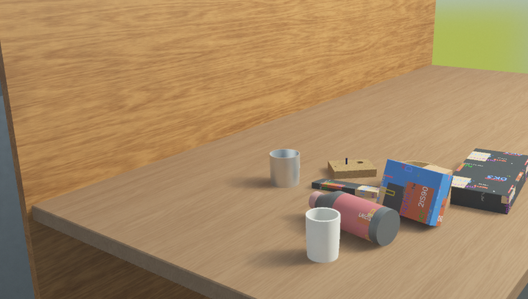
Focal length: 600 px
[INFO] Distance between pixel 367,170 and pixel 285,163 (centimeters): 17.2
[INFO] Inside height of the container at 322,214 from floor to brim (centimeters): 5.9
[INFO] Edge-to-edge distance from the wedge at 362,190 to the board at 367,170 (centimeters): 0.4
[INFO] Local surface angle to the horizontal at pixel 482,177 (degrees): 0
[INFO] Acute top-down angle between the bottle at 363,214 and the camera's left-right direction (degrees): 49
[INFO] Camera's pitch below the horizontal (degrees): 18
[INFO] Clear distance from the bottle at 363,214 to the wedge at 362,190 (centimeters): 10.0
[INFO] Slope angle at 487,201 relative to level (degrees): 90
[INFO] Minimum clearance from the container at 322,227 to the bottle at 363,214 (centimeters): 4.1
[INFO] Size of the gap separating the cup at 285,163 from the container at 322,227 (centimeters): 24.5
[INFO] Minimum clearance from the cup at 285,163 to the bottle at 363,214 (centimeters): 12.7
